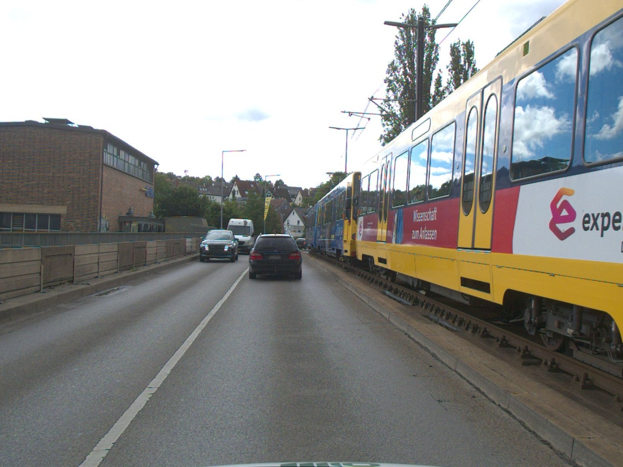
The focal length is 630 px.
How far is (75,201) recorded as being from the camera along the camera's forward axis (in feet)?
163

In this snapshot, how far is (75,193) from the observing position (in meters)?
49.7

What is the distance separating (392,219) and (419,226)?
2827 millimetres

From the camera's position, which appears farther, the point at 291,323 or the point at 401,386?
the point at 291,323

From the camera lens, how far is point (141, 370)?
23.3 ft

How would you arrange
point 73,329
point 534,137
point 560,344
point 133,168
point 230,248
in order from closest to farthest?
point 560,344 → point 73,329 → point 534,137 → point 230,248 → point 133,168

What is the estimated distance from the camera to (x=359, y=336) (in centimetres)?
967

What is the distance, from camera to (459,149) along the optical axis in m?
9.26

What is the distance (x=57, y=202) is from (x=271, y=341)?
45.3 m

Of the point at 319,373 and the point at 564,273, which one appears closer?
the point at 564,273

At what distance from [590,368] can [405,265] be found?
21.7 feet

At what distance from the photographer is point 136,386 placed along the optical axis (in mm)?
6314

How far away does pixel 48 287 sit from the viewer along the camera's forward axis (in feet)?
43.9

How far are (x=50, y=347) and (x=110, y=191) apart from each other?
154 feet

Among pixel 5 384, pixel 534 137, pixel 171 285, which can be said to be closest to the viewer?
pixel 5 384

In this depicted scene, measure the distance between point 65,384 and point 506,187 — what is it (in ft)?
17.3

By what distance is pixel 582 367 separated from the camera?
654 centimetres

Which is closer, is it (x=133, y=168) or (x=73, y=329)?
(x=73, y=329)

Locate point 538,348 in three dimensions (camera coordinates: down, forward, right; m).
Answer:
(1.31, 7.62, 2.72)

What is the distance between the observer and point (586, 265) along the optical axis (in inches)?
212

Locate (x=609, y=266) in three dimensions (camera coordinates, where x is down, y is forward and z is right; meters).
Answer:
(0.25, 5.02, 2.35)

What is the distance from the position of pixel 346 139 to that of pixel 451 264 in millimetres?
43620

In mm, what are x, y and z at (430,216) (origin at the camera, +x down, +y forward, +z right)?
(-282, 10921, 2050)
